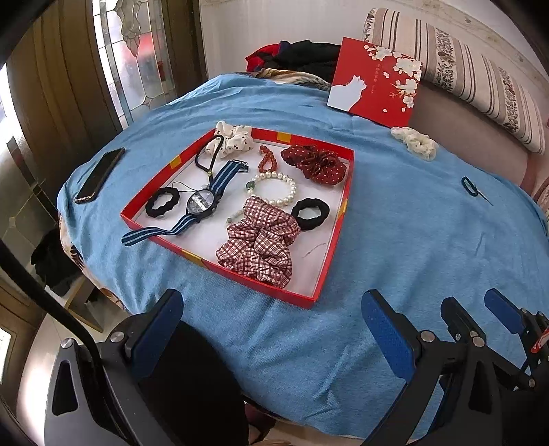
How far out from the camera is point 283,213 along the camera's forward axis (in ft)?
0.726

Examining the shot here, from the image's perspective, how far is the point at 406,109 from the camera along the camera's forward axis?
16.37 inches

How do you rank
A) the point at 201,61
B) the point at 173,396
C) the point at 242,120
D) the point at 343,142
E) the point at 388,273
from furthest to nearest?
the point at 201,61, the point at 242,120, the point at 343,142, the point at 388,273, the point at 173,396

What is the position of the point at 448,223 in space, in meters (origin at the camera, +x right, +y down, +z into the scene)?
(0.298, -0.012, 0.267)

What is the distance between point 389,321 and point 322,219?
180 millimetres

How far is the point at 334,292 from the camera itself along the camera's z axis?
206 millimetres

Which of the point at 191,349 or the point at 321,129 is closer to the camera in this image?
the point at 191,349

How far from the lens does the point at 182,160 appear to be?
0.320m

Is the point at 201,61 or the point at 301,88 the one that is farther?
the point at 201,61

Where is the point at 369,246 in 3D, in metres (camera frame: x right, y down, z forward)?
(0.118, 0.021, 0.240)

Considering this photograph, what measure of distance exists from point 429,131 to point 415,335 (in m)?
0.694

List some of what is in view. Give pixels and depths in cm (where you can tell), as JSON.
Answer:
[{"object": "white cat", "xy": [348, 95], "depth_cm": 47.2}, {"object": "red bead bracelet", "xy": [266, 161]}, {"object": "cream scrunchie", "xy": [415, 140], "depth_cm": 37.6}, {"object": "pearl bracelet", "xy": [288, 185]}, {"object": "silver pin", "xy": [468, 187]}, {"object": "striped-strap watch", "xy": [202, 202], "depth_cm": 25.4}]

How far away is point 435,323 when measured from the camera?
173 millimetres

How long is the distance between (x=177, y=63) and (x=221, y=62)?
10.86 inches

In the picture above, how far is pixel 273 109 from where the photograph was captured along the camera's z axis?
1.579 feet

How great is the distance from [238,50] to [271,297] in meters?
1.229

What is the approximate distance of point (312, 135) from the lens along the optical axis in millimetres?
396

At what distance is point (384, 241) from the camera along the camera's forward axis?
0.807 ft
